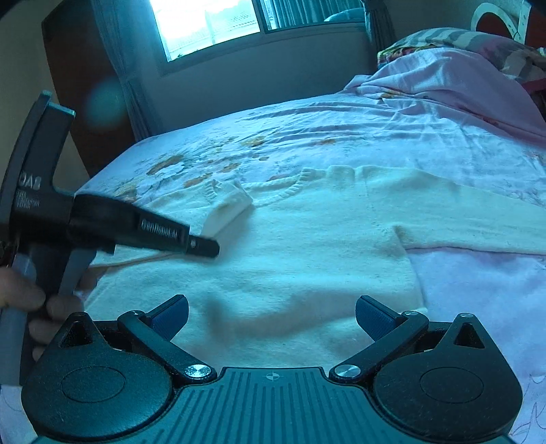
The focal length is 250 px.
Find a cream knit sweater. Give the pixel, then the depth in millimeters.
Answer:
(307, 245), 254 millimeters

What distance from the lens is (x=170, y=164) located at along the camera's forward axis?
64.6 centimetres

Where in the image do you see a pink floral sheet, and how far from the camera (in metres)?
(341, 130), 0.522 metres

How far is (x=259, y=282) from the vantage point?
0.736 feet

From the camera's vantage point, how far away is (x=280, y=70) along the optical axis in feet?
4.992

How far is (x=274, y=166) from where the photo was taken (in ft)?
1.458

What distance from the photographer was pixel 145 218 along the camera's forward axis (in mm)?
123

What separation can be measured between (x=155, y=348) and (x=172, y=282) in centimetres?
19.7

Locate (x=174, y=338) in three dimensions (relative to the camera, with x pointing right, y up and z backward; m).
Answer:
(-0.086, -0.090, -0.199)

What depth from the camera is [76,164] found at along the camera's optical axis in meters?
2.020

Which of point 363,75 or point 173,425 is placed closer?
point 173,425

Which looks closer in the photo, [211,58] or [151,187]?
[151,187]

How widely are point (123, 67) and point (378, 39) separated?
6.168 feet

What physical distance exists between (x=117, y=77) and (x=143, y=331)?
7.732ft

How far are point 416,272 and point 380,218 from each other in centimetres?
8.3

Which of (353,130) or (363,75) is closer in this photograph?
(353,130)

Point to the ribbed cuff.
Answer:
(232, 207)

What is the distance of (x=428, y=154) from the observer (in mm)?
358

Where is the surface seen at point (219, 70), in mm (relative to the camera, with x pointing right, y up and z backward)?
(-387, 1204, -1555)

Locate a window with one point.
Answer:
(211, 19)

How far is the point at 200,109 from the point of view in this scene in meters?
1.715
